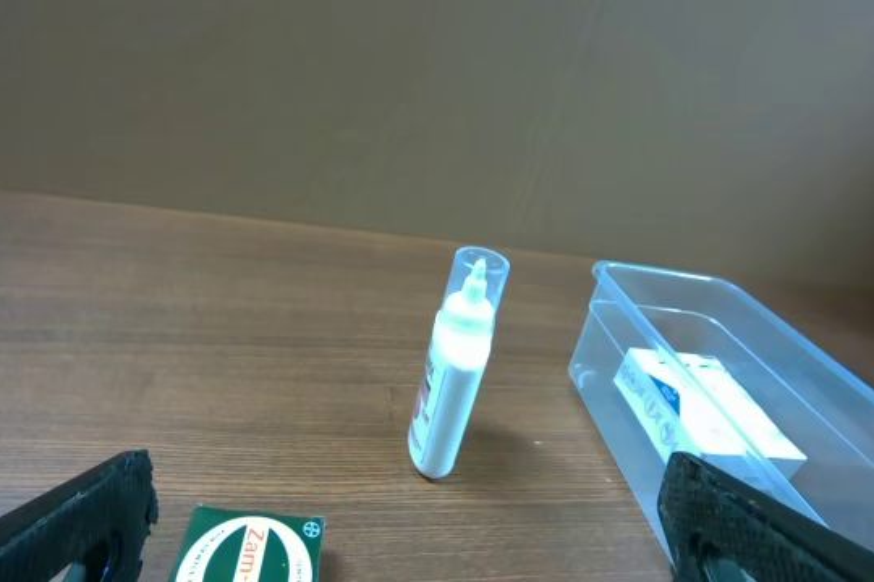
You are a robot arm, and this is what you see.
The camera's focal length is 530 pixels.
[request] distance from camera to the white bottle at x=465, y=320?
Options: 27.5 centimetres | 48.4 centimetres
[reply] 27.5 centimetres
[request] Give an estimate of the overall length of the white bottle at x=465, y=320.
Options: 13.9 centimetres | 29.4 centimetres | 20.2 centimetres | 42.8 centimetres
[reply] 13.9 centimetres
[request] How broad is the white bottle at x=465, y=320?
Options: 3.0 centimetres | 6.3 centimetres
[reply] 3.0 centimetres
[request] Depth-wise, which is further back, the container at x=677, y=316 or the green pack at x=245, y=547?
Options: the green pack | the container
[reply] the container
